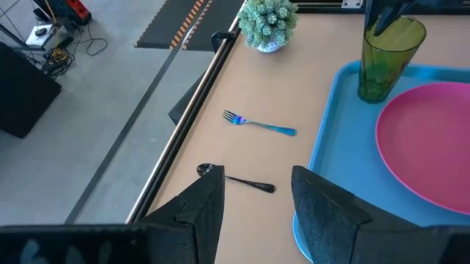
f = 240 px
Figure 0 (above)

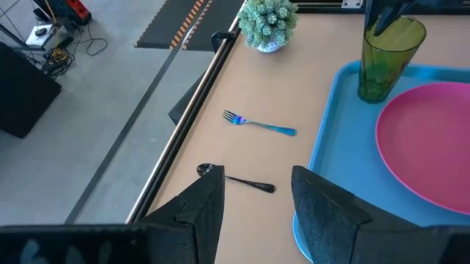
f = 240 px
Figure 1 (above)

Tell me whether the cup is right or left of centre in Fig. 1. right
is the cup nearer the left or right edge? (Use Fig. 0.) right
